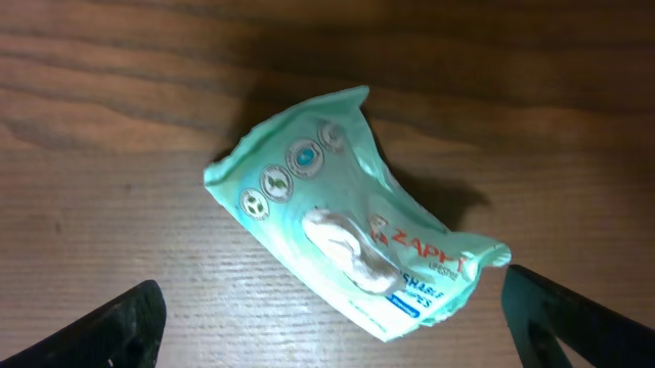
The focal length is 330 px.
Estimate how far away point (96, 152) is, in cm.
14.7
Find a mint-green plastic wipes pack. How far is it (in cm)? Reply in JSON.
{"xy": [303, 183], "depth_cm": 11.9}
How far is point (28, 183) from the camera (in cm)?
14.8
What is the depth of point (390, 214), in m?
0.136
